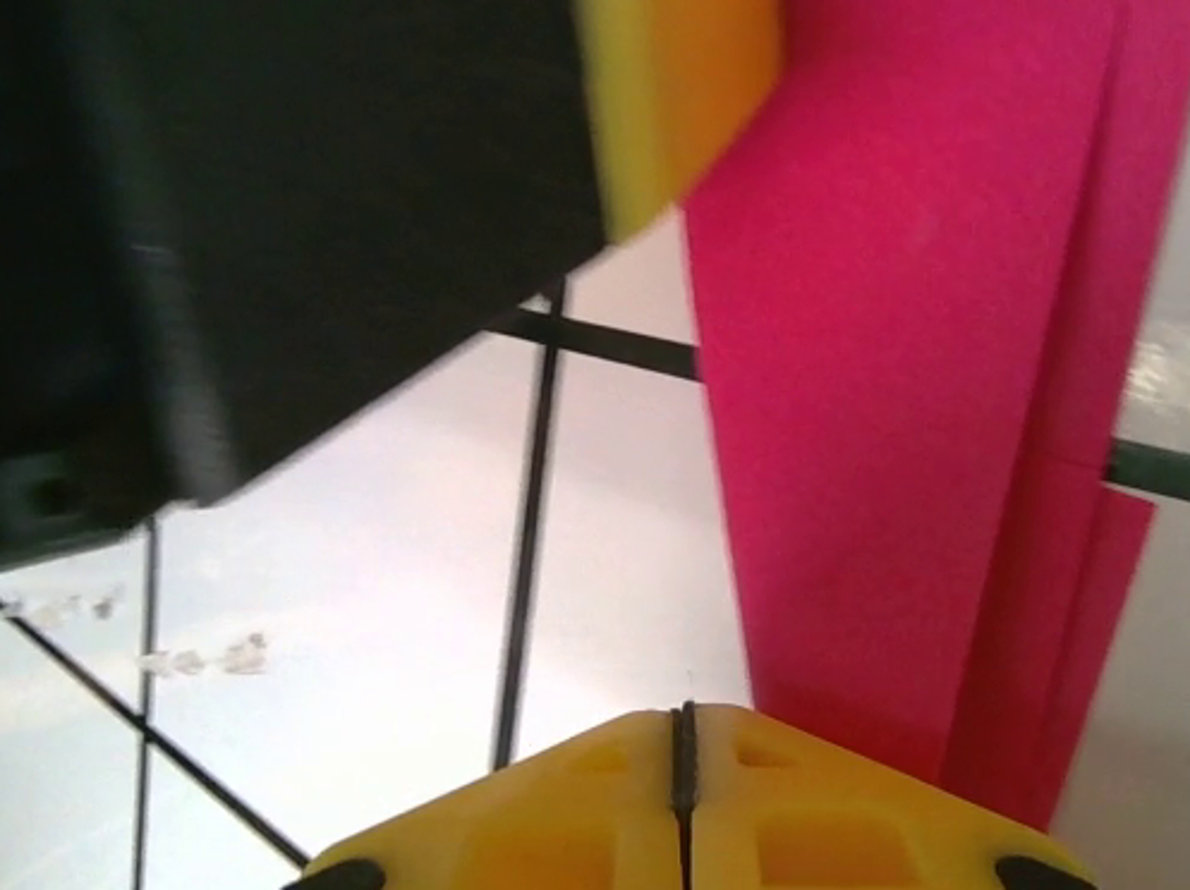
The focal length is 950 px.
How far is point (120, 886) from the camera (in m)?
0.206
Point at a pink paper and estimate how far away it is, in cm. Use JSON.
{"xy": [882, 233], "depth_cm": 9.4}
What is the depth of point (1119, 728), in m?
0.084
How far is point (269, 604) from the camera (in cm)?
16.4
